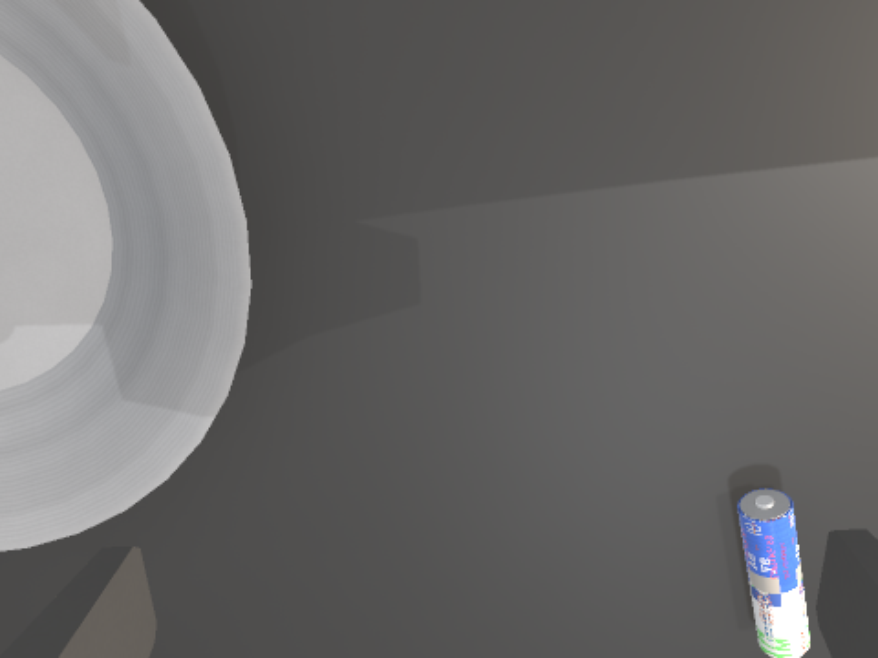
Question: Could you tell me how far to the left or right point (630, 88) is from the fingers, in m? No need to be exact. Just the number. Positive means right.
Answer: 0.03

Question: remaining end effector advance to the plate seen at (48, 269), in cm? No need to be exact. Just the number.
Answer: 11

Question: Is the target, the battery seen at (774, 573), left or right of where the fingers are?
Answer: right

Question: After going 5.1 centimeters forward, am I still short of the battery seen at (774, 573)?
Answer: yes

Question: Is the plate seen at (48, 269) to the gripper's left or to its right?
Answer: left

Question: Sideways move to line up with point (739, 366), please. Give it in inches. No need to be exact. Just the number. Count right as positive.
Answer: 3

